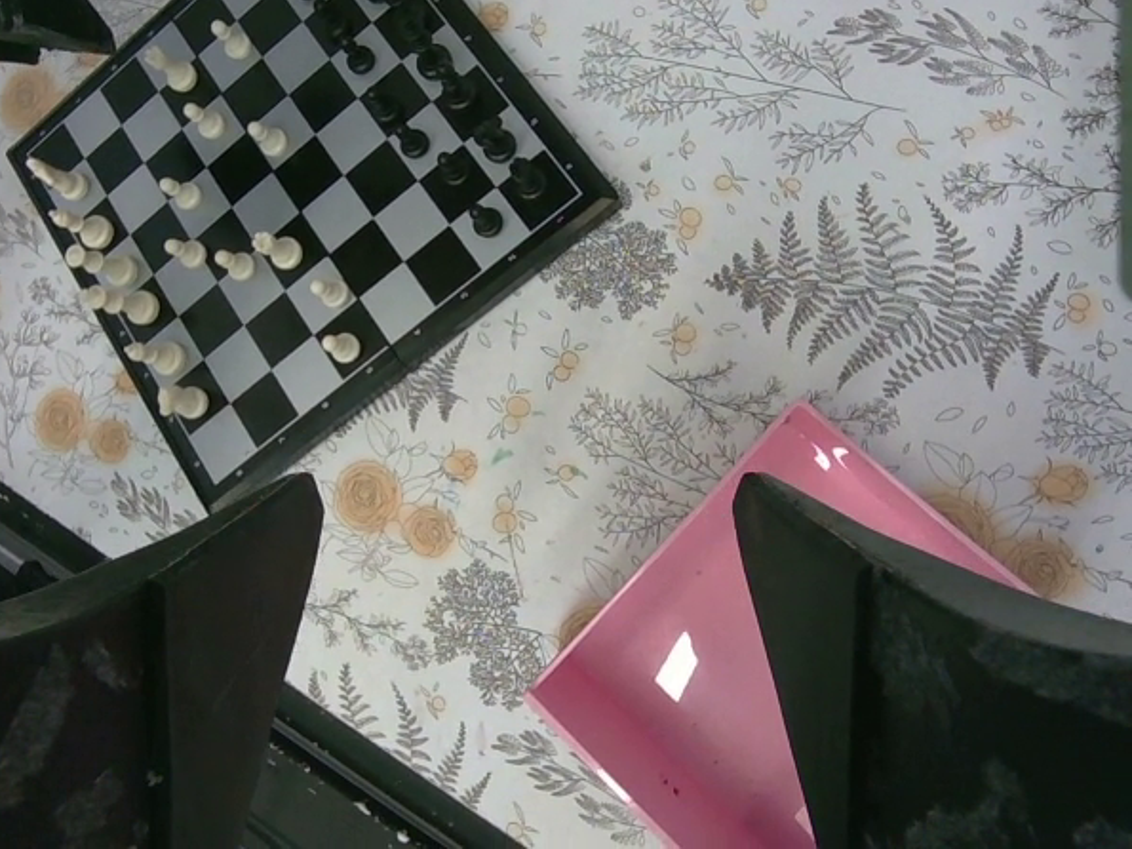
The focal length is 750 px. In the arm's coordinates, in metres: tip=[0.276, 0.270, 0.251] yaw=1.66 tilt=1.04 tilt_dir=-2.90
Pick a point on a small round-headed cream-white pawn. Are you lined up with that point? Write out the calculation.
Small round-headed cream-white pawn: pixel (335, 296)
Spot straight below the gripper: (648, 506)
Error right in the image ≈ -0.158 m
Error up in the image ≈ 0.112 m
Image right, in the arm's axes = (cos(yaw), sin(yaw)) = (cos(1.66), sin(1.66)) = (-0.089, 0.996)
Image up, in the arm's axes = (-sin(yaw), cos(yaw)) = (-0.996, -0.089)
Move = error right * image right + error up * image up = -0.158 * (-0.089, 0.996) + 0.112 * (-0.996, -0.089) = (-0.097, -0.167) m
New position = tip + move = (0.276, 0.270) + (-0.097, -0.167) = (0.179, 0.103) m
Distance to move = sqrt((-0.097)^2 + (-0.167)^2) = 0.193 m
Lined up (within 0.02 m)? 0.193 >= 0.02, so no
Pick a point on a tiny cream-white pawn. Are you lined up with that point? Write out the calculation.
Tiny cream-white pawn: pixel (271, 139)
Spot straight below the gripper: (648, 506)
Error right in the image ≈ -0.198 m
Error up in the image ≈ 0.205 m
Image right, in the arm's axes = (cos(yaw), sin(yaw)) = (cos(1.66), sin(1.66)) = (-0.089, 0.996)
Image up, in the arm's axes = (-sin(yaw), cos(yaw)) = (-0.996, -0.089)
Move = error right * image right + error up * image up = -0.198 * (-0.089, 0.996) + 0.205 * (-0.996, -0.089) = (-0.187, -0.215) m
New position = tip + move = (0.276, 0.270) + (-0.187, -0.215) = (0.089, 0.055) m
Distance to move = sqrt((-0.187)^2 + (-0.215)^2) = 0.285 m
Lined up (within 0.02 m)? 0.285 >= 0.02, so no
